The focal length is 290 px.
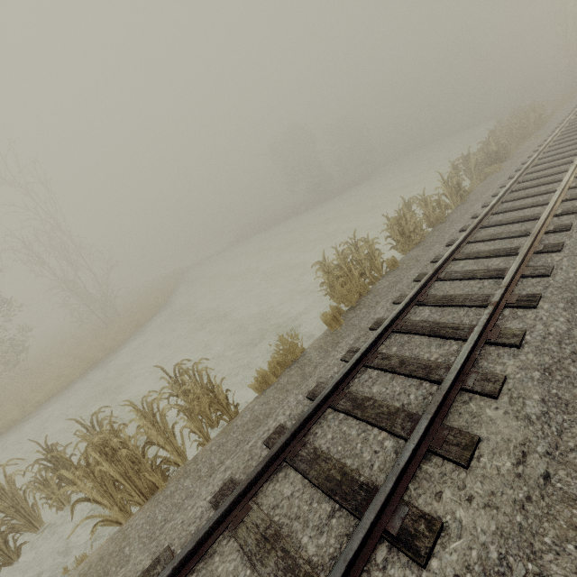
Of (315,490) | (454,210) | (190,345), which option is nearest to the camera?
(315,490)

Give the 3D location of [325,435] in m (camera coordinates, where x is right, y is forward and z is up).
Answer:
(0.51, 4.05, -2.07)

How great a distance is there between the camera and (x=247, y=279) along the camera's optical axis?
19375 mm

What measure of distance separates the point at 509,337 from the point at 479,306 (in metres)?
1.04

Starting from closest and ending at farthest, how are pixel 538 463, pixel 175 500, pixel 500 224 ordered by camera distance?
pixel 538 463
pixel 175 500
pixel 500 224

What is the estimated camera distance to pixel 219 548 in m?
3.29

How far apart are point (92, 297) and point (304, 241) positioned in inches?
689

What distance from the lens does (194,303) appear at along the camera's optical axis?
19.6 meters

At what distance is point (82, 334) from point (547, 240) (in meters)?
29.9

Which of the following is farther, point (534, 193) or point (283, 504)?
point (534, 193)

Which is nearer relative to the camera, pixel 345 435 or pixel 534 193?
pixel 345 435

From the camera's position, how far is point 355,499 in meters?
3.08

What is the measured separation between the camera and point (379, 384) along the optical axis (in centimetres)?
449

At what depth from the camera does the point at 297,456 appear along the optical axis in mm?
3879

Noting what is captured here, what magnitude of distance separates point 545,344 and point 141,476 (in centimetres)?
670

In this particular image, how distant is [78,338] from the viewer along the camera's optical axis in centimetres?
2197

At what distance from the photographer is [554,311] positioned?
14.1ft

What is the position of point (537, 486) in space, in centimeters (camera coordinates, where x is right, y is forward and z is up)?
(230, 266, -183)

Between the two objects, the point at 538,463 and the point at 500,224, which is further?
the point at 500,224
